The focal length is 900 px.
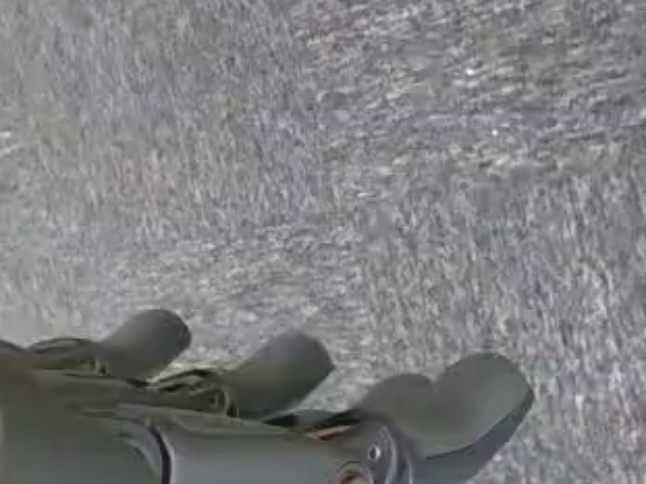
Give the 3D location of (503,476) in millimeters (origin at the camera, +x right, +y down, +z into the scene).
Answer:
(156, 204, 820)

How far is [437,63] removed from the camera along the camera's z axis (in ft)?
2.42

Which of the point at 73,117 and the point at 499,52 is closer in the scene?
the point at 499,52

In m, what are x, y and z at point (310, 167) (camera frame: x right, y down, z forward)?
(-0.014, -0.073, 0.860)

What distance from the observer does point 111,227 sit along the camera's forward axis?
3.588 feet

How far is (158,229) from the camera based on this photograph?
103.7 cm

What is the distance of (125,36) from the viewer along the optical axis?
97.8 centimetres

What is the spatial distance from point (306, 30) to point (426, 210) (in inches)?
7.82

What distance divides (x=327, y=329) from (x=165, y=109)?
29.8 centimetres

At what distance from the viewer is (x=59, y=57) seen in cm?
106.5

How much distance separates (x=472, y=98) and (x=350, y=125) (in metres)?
0.13

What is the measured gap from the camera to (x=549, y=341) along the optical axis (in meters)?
0.75

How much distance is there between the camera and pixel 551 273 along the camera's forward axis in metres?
0.73

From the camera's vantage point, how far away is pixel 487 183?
743mm

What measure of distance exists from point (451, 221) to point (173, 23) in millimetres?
370

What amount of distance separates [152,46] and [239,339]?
0.34 m

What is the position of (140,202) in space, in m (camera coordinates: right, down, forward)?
(-0.216, -0.047, 1.045)

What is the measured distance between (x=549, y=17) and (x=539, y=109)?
0.07 m

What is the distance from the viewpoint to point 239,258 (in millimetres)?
961
